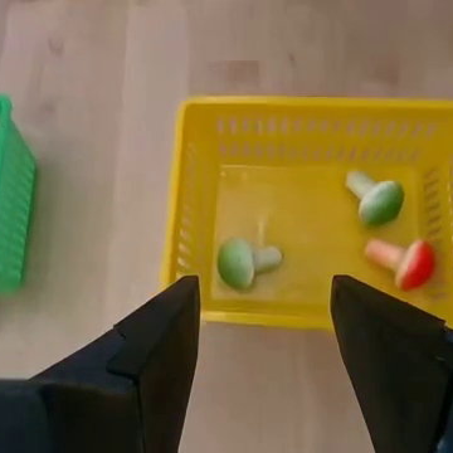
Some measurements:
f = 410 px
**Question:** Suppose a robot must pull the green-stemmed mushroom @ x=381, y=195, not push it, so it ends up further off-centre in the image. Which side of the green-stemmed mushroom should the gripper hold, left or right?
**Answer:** right

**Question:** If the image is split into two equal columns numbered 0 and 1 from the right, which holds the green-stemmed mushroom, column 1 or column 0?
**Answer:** column 0

